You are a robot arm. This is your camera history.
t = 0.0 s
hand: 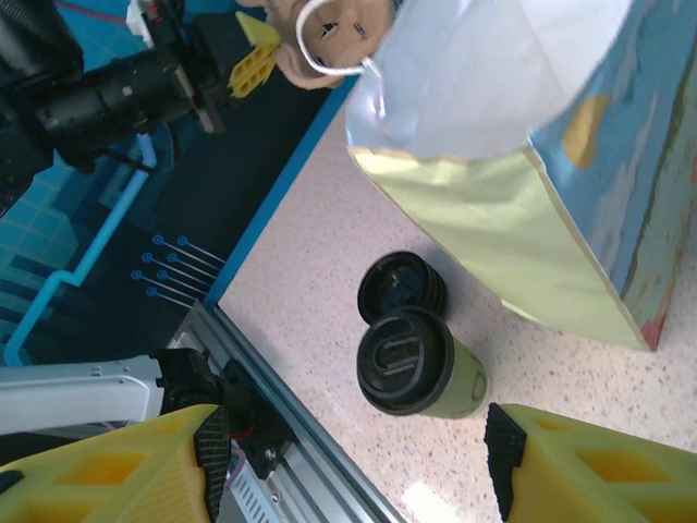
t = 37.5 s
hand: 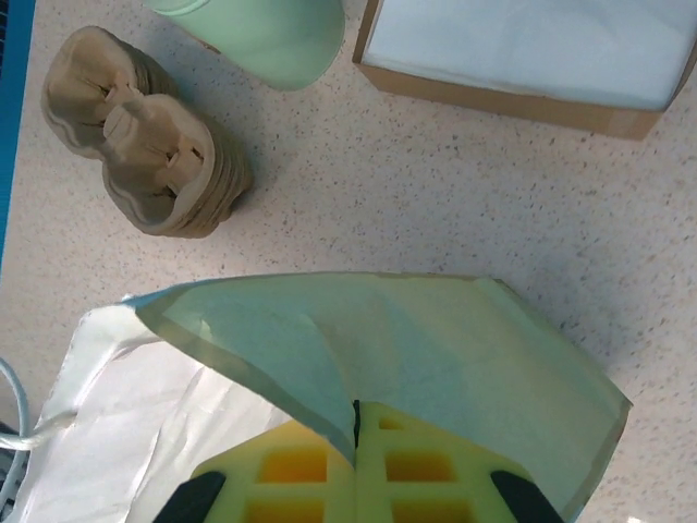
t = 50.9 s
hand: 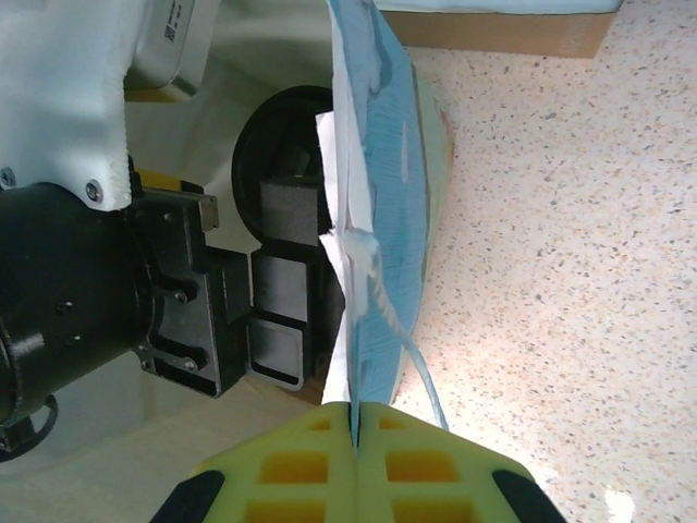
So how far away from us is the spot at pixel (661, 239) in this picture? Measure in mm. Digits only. 281
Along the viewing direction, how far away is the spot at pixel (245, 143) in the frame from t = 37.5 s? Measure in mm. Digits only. 427
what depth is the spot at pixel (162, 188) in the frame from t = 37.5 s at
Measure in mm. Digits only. 393
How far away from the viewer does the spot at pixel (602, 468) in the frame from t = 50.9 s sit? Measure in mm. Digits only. 295
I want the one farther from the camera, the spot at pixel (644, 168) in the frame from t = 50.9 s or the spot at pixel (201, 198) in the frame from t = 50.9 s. spot at pixel (644, 168) in the frame from t = 50.9 s
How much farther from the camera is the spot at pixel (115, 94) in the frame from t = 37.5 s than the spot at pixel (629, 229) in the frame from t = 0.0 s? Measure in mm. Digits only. 185
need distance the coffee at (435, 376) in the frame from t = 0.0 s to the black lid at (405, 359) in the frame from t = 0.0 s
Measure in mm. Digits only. 27
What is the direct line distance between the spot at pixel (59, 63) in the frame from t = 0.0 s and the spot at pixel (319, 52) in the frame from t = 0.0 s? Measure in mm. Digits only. 201
